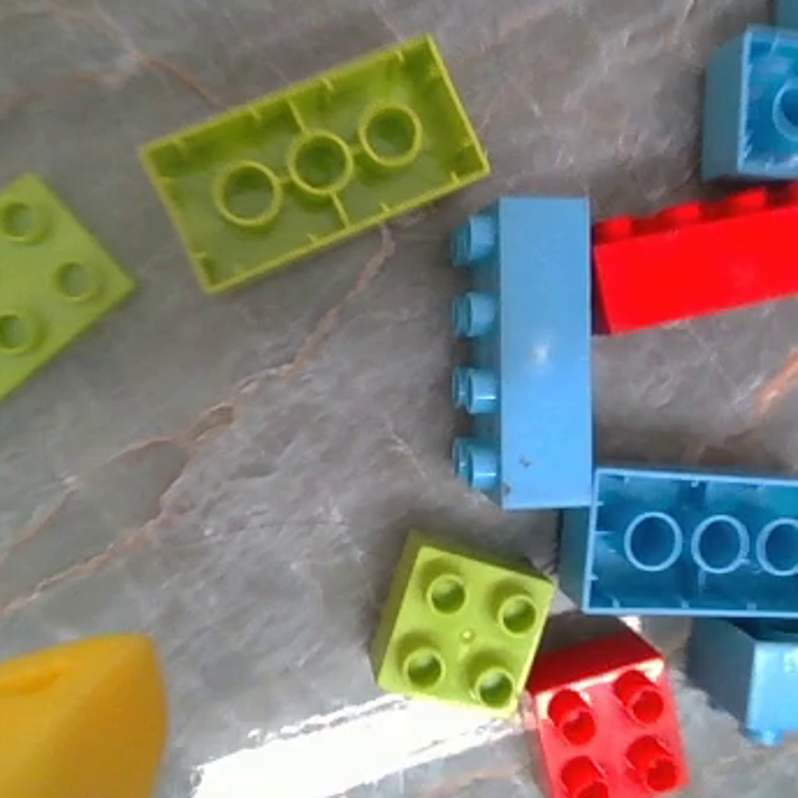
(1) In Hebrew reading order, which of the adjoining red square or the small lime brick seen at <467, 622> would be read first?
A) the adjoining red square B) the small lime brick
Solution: A) the adjoining red square
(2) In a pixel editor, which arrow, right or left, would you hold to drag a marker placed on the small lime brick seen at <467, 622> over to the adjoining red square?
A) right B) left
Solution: A) right
